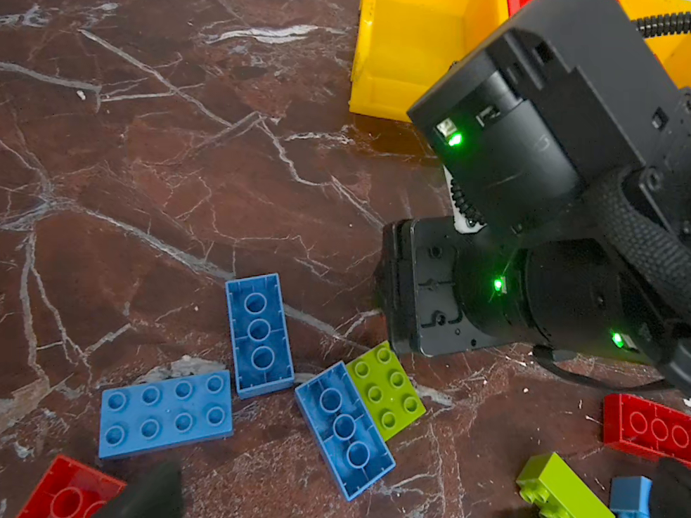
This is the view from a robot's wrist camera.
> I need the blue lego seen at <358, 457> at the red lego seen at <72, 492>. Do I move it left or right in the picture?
left
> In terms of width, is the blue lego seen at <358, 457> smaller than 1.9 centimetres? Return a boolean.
false
